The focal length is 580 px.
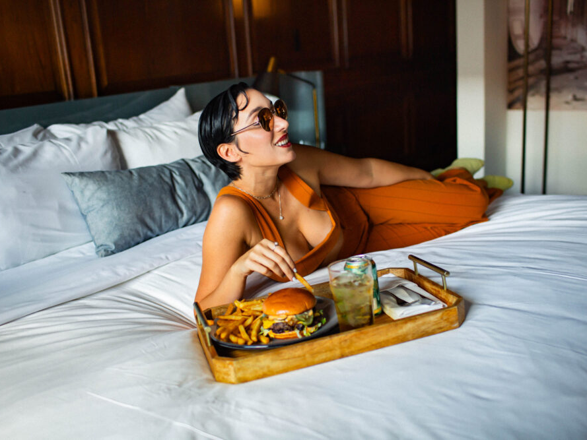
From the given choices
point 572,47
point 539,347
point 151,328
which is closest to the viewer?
point 539,347

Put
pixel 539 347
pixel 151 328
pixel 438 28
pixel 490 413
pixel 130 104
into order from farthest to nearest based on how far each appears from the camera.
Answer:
pixel 438 28 > pixel 130 104 > pixel 151 328 > pixel 539 347 > pixel 490 413

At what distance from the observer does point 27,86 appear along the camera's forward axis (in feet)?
8.66

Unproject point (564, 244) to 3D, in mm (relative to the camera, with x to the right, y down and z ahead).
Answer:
(775, 70, 1642)

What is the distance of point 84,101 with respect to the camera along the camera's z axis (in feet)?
8.72

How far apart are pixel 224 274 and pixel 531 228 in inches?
40.4

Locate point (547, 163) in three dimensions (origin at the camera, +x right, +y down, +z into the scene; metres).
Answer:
(1.75, -0.39, 3.97)

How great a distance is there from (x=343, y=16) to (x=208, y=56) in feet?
4.15

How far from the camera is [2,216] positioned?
1935mm

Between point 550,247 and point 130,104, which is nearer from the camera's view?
point 550,247

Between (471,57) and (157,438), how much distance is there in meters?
3.50

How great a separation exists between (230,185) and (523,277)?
88cm

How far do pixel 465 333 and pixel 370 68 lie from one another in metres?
3.64

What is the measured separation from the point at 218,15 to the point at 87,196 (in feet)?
5.93

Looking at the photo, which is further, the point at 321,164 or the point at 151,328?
the point at 321,164

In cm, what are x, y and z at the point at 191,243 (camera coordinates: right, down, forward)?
(-35, 8, 203)

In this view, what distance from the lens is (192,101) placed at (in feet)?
10.2

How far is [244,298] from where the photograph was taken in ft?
5.12

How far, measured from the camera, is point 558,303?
125cm

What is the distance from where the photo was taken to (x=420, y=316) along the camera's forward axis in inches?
44.5

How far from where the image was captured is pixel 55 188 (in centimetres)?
210

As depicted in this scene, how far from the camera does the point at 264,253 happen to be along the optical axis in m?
1.32

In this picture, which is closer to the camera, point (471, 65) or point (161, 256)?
point (161, 256)
